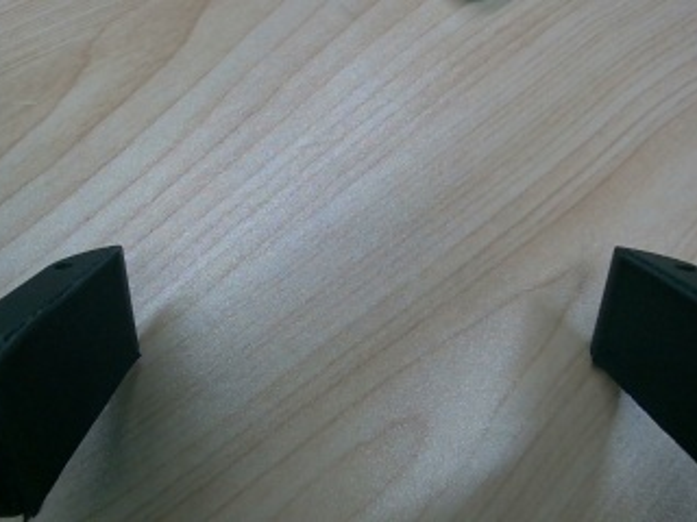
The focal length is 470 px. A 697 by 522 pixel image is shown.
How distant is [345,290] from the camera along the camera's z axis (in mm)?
100

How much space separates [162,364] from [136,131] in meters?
0.06

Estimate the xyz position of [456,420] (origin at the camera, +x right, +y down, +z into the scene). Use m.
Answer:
(0.020, 0.030, 0.090)

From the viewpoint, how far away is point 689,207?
0.369ft

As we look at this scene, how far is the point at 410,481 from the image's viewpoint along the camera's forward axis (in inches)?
3.37

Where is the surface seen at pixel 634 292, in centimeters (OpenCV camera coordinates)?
(4.6, 0.5, 7.8)

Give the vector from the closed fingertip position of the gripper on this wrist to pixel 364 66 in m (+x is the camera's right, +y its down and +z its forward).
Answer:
(0.000, -0.054, 0.015)

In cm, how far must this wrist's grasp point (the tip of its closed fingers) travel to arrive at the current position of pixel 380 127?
3.6

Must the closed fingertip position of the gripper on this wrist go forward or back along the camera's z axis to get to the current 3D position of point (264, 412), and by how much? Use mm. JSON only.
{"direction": "back", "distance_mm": 23}

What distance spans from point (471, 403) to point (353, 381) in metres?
0.02

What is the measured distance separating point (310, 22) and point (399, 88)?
0.03 metres

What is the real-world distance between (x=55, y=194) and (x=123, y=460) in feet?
0.21

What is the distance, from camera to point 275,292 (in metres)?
0.10

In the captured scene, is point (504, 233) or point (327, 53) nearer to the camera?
point (504, 233)

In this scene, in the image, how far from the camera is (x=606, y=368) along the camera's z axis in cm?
9.3

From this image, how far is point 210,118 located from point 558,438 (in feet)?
0.34

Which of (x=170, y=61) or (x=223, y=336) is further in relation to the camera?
(x=170, y=61)

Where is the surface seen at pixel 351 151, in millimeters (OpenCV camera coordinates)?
(1, -27, 115)

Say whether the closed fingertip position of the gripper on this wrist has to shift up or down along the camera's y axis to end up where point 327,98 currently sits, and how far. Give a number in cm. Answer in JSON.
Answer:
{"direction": "up", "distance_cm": 4.4}

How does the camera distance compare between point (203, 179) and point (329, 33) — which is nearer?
point (203, 179)

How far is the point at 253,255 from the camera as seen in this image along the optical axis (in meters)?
0.10

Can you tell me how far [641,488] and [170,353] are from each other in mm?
91

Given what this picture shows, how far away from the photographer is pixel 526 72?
12.8cm

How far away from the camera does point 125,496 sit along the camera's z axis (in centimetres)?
8.2

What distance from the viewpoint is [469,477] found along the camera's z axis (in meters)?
0.09
